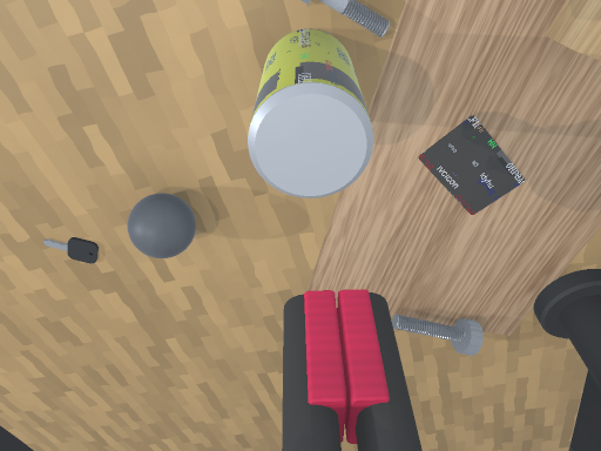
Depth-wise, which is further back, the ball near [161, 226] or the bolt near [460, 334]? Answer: bolt
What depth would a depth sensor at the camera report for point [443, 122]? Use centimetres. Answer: 34
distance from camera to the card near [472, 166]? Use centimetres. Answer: 36
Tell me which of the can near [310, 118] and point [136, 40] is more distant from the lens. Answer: point [136, 40]
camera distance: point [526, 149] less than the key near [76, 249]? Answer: Yep
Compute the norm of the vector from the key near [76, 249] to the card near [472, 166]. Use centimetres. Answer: 38
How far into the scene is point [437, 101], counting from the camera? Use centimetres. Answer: 33
